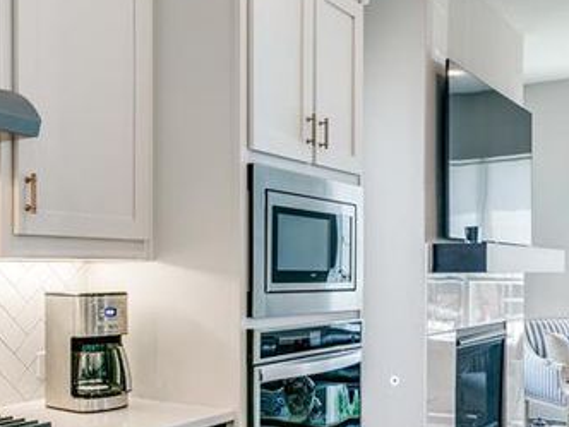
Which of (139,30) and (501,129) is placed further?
(501,129)

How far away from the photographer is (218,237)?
88.5 inches

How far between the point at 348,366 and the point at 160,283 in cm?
77

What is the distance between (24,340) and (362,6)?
5.72 feet

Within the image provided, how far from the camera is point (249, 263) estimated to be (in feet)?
7.28

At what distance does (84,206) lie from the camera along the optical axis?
2126 mm

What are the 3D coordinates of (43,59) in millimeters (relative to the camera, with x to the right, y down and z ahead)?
(-654, -413, 2062)

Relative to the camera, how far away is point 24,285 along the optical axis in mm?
2350

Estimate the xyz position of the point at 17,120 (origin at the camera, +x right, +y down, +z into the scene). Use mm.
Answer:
(-653, -222, 1846)

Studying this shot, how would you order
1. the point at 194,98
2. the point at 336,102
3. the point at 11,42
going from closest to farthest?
the point at 11,42 → the point at 194,98 → the point at 336,102

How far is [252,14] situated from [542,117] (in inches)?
199

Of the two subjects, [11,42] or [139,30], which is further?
[139,30]

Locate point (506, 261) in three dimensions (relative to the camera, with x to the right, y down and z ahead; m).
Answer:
(1.24, 0.28, 4.21)

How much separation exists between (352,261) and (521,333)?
113 inches

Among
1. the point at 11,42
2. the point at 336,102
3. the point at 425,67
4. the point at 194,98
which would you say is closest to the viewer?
the point at 11,42

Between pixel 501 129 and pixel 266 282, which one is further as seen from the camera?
pixel 501 129

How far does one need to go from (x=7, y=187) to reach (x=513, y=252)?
10.3 feet

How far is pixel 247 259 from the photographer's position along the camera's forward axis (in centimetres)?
222

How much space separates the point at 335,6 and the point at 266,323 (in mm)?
1210

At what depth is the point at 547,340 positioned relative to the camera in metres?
5.67

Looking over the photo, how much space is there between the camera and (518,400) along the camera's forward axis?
16.6 feet

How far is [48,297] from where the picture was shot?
7.43 ft

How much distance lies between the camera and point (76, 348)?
7.16 ft
